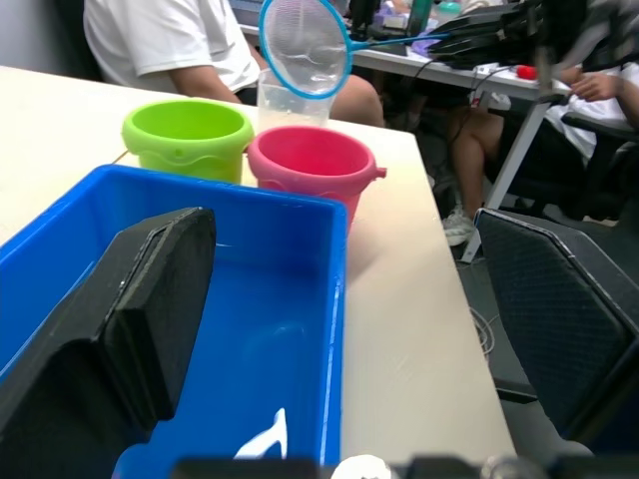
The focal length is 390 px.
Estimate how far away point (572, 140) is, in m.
1.355
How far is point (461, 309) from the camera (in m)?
0.337
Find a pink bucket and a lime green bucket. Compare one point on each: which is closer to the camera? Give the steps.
Pink bucket: at (310, 160), depth ≈ 36.9 cm
Lime green bucket: at (178, 149), depth ≈ 31.0 cm
Depths: 31.0 < 36.9
Closer: lime green bucket
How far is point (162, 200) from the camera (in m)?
0.300
